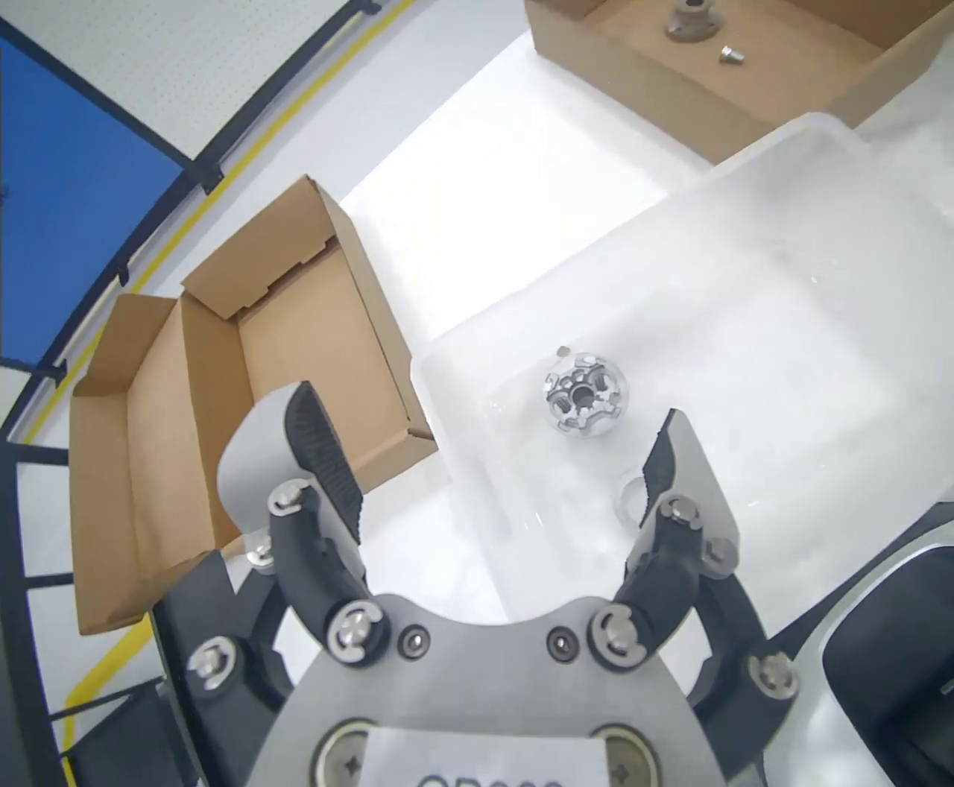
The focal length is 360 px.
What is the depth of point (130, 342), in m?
0.433
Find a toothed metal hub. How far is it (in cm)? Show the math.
Pixel: (586, 393)
Edges: (545, 377), (621, 413)
Apparent span = √((621 − 545)² + (413 − 377)²) = 84 px
Real span ≈ 5.4 cm
Distance from the camera = focal length × real span / apparent span = 360 × 5.4 / 84 = 23.1 cm
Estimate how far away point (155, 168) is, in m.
1.325
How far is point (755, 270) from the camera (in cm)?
25.6
